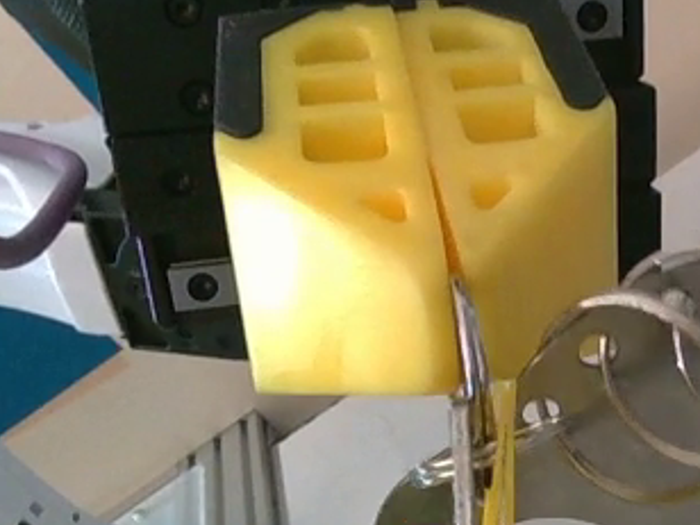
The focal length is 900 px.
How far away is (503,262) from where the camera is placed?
9.1 cm

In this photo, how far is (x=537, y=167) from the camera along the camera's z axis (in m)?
0.10

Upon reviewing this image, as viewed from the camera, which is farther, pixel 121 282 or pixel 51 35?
pixel 121 282

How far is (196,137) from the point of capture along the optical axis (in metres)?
0.16

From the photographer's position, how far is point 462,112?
11.3 cm

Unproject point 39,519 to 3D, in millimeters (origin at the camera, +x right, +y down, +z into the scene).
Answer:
(-157, 132, 480)

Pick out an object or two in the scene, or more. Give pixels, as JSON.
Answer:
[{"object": "keyring", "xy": [469, 451]}]

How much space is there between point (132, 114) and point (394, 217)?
73 millimetres

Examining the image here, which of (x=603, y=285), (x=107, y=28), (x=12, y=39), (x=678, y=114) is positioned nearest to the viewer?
(x=603, y=285)

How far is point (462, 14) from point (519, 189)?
4.6 centimetres

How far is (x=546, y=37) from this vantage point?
0.12m

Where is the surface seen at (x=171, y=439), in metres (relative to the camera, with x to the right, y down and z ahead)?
(-0.161, 0.163, 0.851)

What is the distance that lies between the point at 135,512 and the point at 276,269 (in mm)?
795

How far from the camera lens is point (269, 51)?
0.417 ft

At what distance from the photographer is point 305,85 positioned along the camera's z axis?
120 mm

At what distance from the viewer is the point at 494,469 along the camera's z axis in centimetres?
8.2

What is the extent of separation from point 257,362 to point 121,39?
0.07 meters
